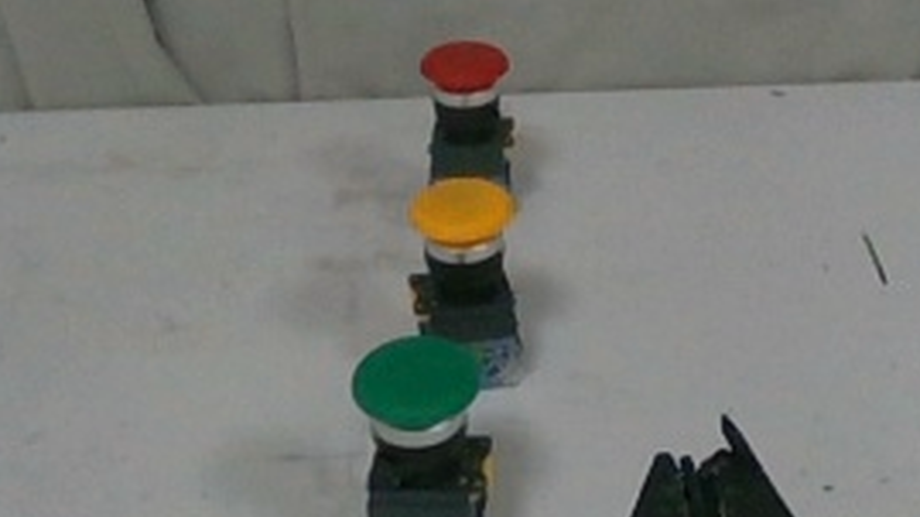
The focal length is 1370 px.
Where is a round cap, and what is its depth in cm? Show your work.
Pixel: (412, 381)
Edge pixels: (353, 383), (477, 383)
Size in the image = 477 - 353 = 124 px
True size ≈ 3.6 cm
Depth = focal length × true size / size in the image = 1370 × 3.6 / 124 = 39.8 cm
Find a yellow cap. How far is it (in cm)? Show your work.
Pixel: (456, 210)
Edge pixels: (412, 213), (511, 213)
Size in the image = 511 - 412 = 99 px
True size ≈ 3.5 cm
Depth = focal length × true size / size in the image = 1370 × 3.5 / 99 = 48.4 cm
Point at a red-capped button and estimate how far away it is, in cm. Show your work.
Pixel: (456, 70)
Edge pixels: (422, 68), (507, 68)
Size in the image = 507 - 422 = 85 px
True size ≈ 3.6 cm
Depth = focal length × true size / size in the image = 1370 × 3.6 / 85 = 58.0 cm
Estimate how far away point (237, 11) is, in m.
0.672
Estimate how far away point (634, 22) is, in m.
0.685
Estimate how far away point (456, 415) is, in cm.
39.3
